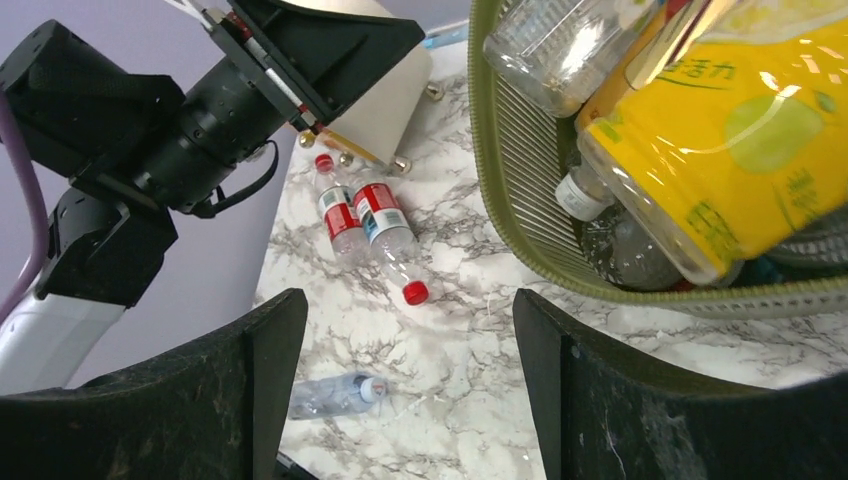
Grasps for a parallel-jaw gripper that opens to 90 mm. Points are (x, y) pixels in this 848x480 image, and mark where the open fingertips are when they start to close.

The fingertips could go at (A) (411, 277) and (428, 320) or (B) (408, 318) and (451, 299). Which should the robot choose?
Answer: A

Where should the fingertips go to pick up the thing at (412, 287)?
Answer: [[421, 270], [429, 320]]

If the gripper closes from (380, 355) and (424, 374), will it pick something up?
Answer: No

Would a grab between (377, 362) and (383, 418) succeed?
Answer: Yes

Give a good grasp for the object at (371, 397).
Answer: [[363, 361], [386, 413]]

